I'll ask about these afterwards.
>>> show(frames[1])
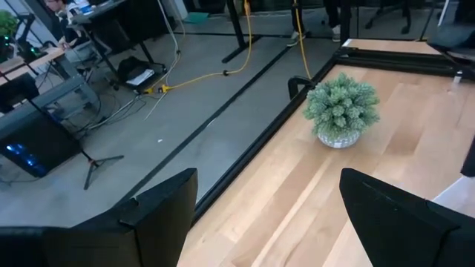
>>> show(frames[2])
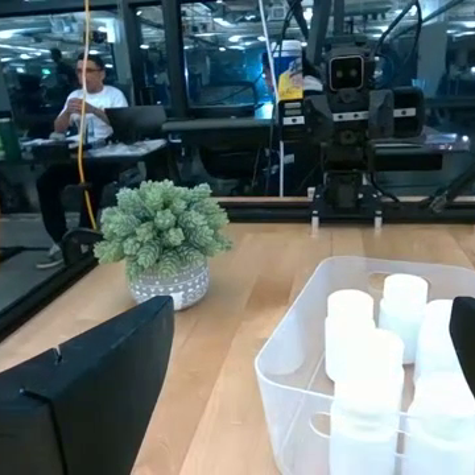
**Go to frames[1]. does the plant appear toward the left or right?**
right

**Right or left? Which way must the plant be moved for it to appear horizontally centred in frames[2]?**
right

